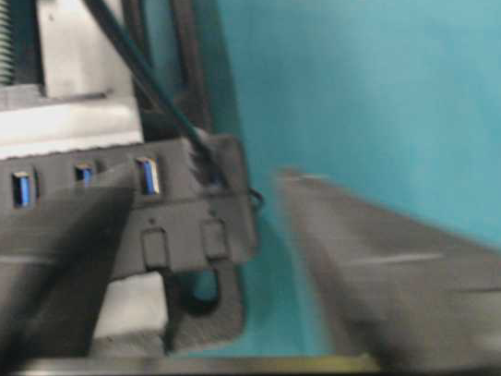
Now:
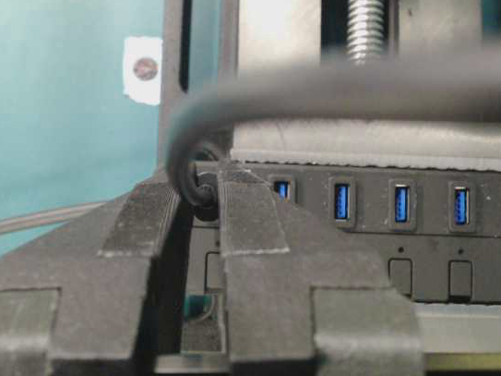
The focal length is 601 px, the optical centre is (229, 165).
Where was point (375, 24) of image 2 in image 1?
out of view
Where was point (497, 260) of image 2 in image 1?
[129, 231]
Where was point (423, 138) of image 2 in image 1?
[42, 124]
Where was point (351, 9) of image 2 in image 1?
out of view
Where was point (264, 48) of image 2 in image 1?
out of view
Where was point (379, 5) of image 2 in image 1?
[4, 10]
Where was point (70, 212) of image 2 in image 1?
out of view
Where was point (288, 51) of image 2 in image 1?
out of view
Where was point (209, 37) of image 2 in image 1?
out of view
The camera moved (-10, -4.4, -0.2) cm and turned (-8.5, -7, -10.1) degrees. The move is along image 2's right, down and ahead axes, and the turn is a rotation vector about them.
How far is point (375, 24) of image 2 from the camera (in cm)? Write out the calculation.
Same point in image 1: out of view, so can't triangulate
Estimated depth ≈ 22.5 cm
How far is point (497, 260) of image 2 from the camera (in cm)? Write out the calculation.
Same point in image 1: (129, 231)
Lens distortion: small
With the camera's turn undone = (129, 231) rotated by (8.5, 7, 10.1) degrees = (201, 130)
Disparity in x = 201 − 497 = -296 px
Pixels from centre = 201 − 229 = -28 px
Depth = (focal length × move right − pixels from centre × move ahead) / disparity = (601 × (-10) − (-28) × (-0.2)) / (-296) = (-6010 − 5.6) / (-296) = -6015.6 / (-296) = 20.3 cm
